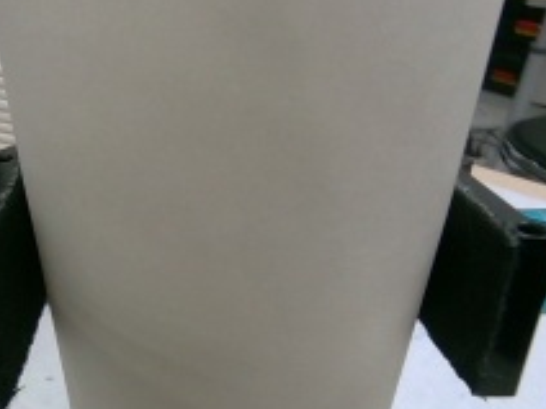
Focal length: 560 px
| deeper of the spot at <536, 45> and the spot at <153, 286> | the spot at <536, 45> |
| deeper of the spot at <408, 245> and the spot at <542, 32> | the spot at <542, 32> |
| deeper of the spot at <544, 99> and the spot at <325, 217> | the spot at <544, 99> |
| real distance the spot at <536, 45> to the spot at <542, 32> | 35 millimeters |
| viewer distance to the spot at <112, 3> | 52 millimeters |
